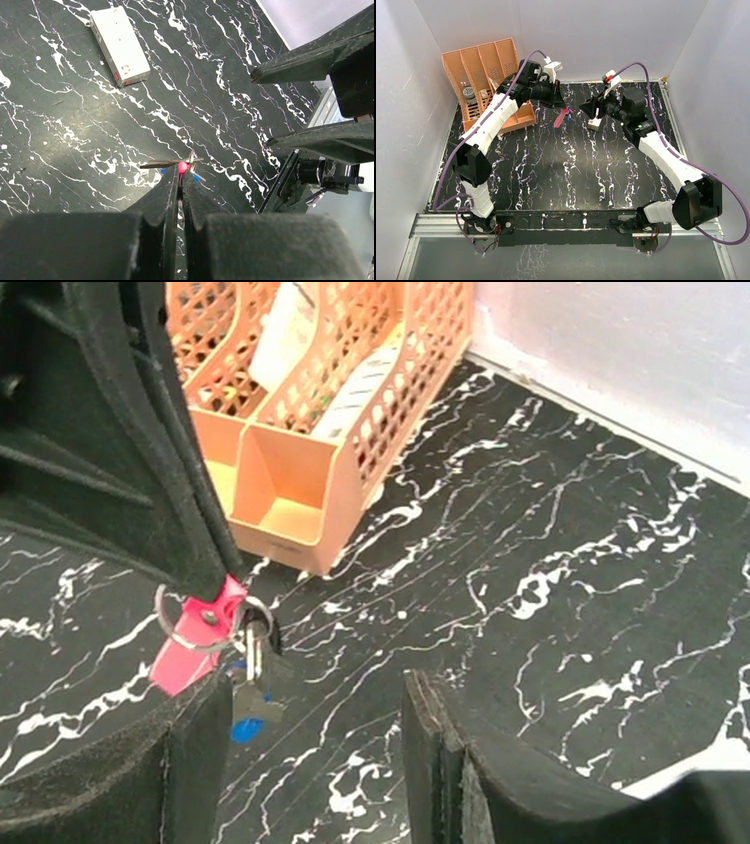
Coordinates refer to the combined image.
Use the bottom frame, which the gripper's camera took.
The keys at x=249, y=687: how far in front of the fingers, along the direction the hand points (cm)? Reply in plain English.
For the fingertips to be even with the keys at x=249, y=687, the arm must advance 2.5 cm.

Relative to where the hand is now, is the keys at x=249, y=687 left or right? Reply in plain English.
To line up with the keys at x=249, y=687, the gripper must shift left.

